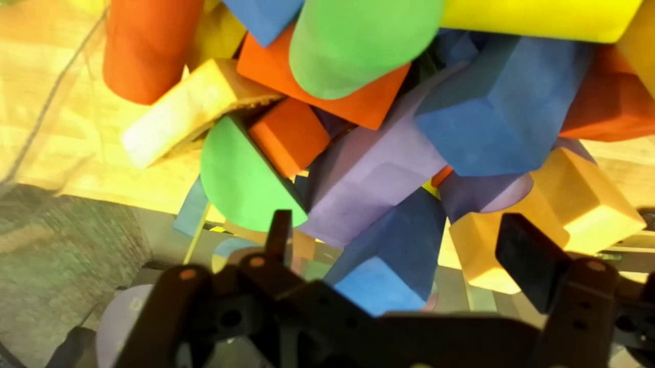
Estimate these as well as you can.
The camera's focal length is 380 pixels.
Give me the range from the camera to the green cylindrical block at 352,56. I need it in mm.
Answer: 108
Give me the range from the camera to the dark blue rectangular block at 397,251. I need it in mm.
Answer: 196
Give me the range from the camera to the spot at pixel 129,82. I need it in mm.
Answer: 174
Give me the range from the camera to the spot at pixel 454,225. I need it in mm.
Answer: 220
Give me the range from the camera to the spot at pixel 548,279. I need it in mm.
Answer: 126
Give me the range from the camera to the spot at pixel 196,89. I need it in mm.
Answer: 176
